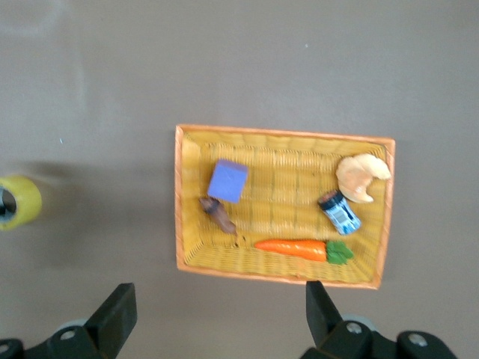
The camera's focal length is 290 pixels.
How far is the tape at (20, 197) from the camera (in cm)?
63.4
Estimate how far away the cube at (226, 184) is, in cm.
55.0
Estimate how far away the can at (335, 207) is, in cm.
53.1
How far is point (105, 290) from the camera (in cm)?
65.9
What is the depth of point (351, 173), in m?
0.524
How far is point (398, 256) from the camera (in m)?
0.592
